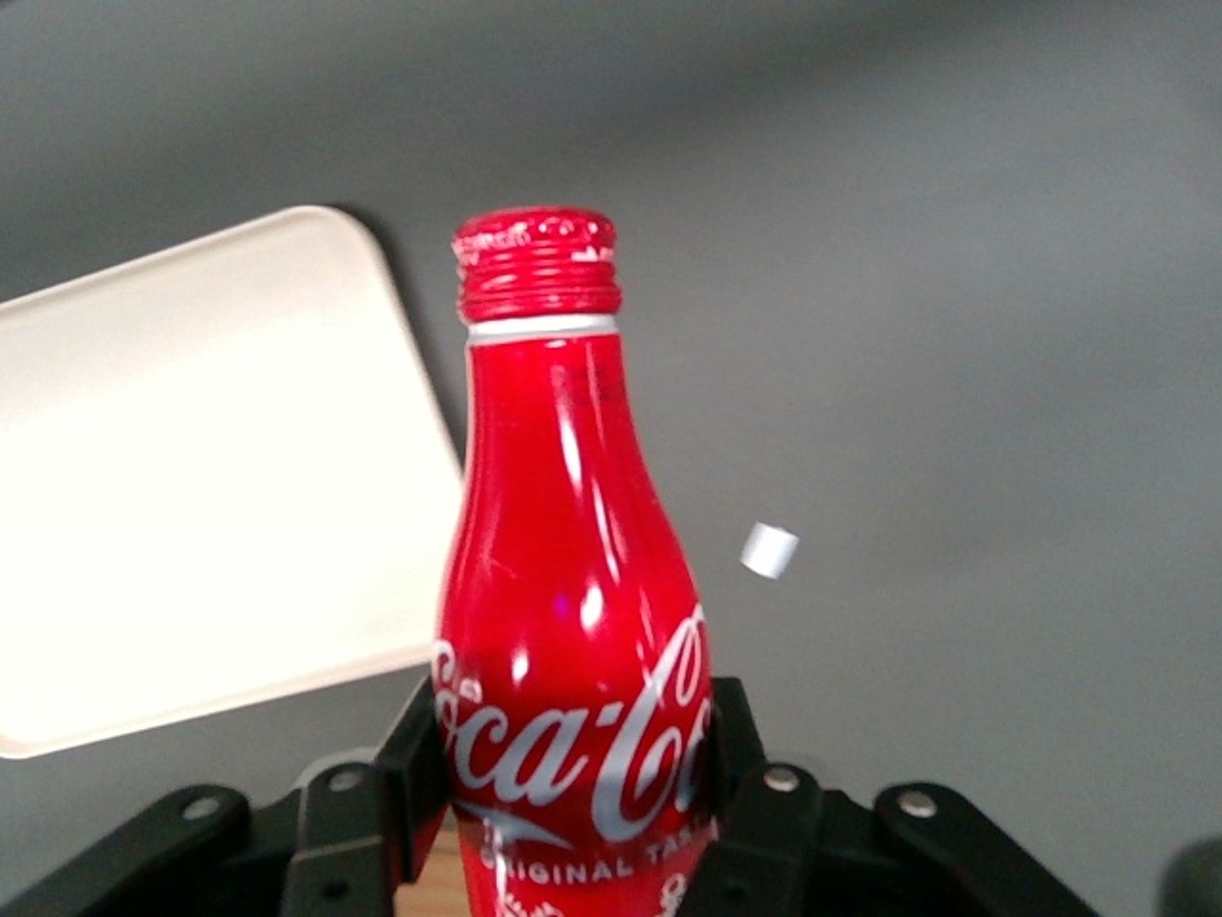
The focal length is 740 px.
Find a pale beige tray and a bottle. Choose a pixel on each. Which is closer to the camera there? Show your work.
Pale beige tray: at (231, 467), depth ≈ 42.7 cm
Bottle: at (569, 660), depth ≈ 11.5 cm
Comparison: 11.5 < 42.7
Answer: bottle
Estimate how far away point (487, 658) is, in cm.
11.9
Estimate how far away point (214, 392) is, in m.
0.41
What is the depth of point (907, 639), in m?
0.45
